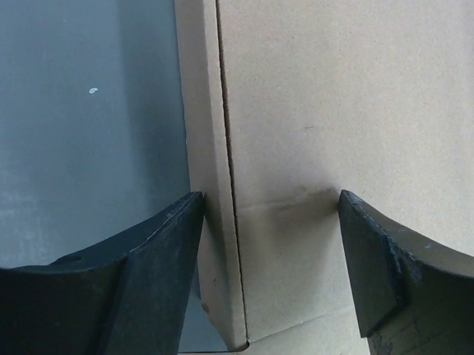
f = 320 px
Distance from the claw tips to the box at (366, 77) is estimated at 2.9 in.
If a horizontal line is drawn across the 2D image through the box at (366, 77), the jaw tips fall below it.
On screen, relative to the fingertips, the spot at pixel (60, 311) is lower.
